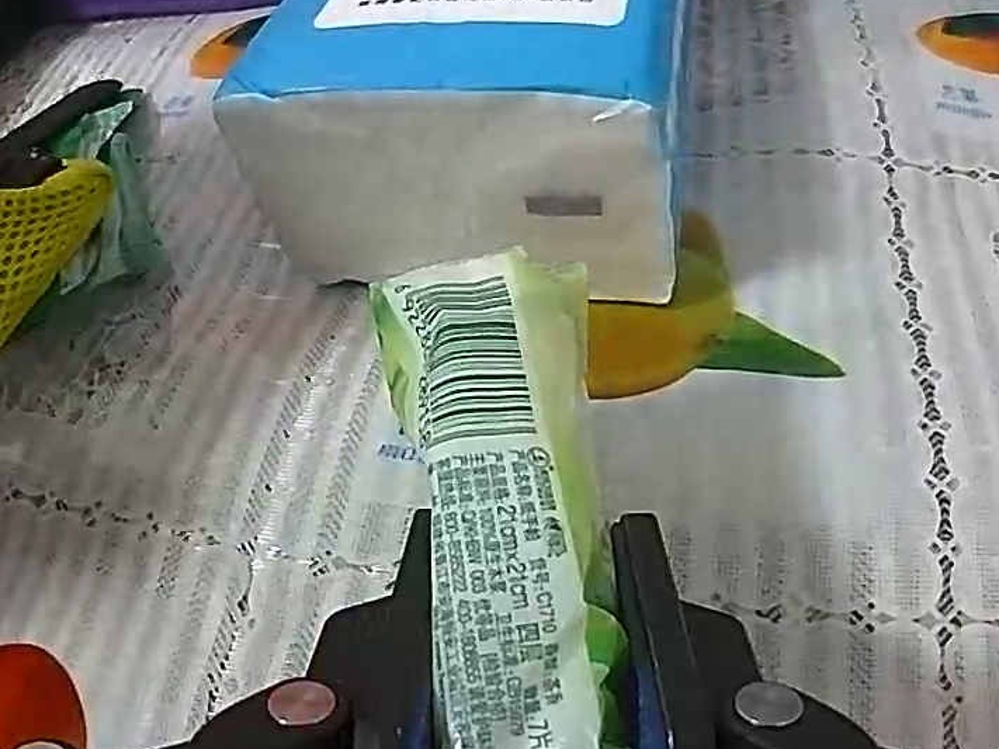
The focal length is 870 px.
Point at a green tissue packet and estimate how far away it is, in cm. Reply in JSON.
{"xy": [505, 488], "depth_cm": 9.4}
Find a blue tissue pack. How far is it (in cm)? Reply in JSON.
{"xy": [477, 38], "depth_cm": 15.6}
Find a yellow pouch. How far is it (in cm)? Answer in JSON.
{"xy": [13, 249], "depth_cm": 18.1}
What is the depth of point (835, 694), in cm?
12.3
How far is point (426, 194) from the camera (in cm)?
16.9
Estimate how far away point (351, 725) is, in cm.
7.3
